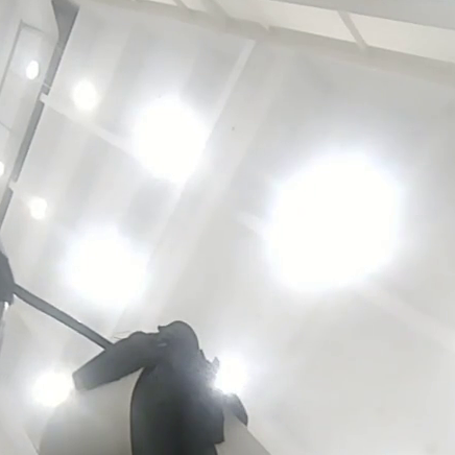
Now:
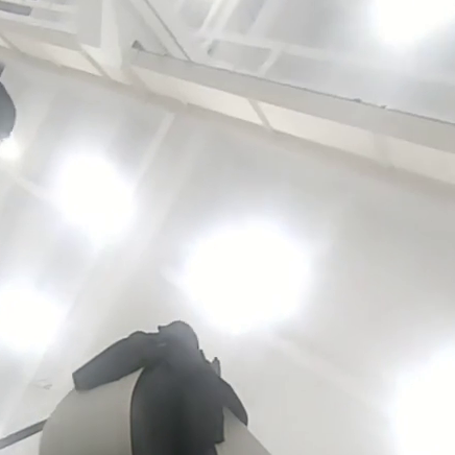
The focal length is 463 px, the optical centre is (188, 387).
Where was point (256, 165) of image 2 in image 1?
[345, 91]
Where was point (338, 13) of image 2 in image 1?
out of view
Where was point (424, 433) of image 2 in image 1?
out of view
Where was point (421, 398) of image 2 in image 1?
out of view
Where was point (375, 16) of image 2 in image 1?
out of view
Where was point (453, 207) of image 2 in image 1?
out of view
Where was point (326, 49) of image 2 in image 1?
out of view
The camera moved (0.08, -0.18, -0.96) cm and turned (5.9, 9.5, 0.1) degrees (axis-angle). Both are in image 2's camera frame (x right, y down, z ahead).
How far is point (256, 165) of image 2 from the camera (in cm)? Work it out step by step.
In image 1: (345, 91)
Lens distortion: small
Corrected for the turn = (345, 91) rotated by (-5.9, -9.5, -0.1) degrees = (257, 164)
Shift in x = 257 − 256 = 1 px, too small to triangulate
Depth ≈ 543.0 cm
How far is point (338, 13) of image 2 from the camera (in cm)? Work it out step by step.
In image 1: out of view, so can't triangulate
Depth ≈ 485.3 cm
